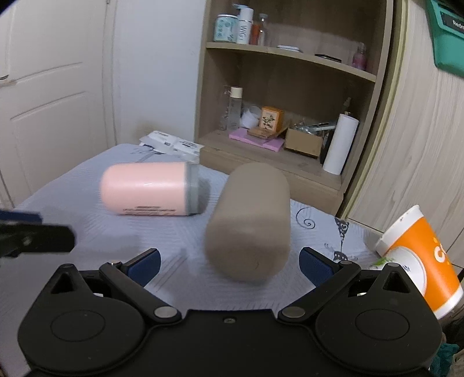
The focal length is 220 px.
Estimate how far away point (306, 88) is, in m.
0.658
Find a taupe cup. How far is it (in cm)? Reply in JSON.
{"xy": [251, 220], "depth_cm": 15.9}
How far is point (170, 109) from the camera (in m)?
1.038
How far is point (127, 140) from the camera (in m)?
1.282
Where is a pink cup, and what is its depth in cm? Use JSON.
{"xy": [151, 188], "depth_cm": 21.1}
